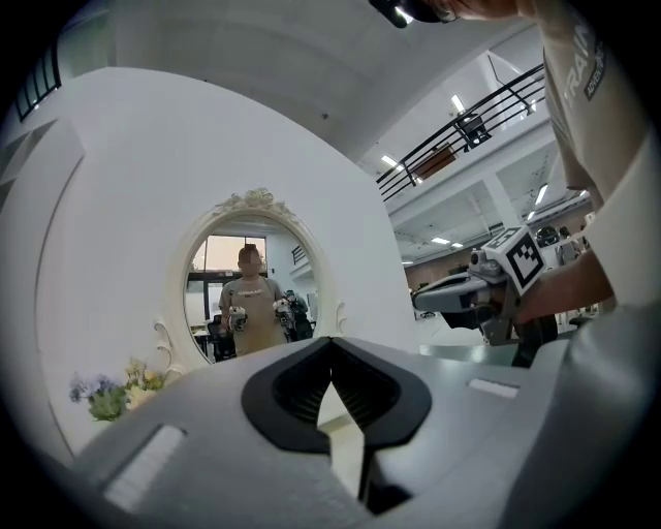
(1) Could you estimate how far pixel 408,210 is from the camera?
[a] 1.32 meters
[b] 6.21 meters
[c] 2.86 meters
[d] 13.48 meters
Solution: c
(2) How much further from the camera does pixel 405,240 appear to be than pixel 231,237?
[a] 1.17 meters
[b] 1.73 meters
[c] 2.57 meters
[d] 3.80 meters
Solution: d
(3) Depth estimate for pixel 392,203, please.
[a] 3.10 meters
[b] 1.89 meters
Solution: a
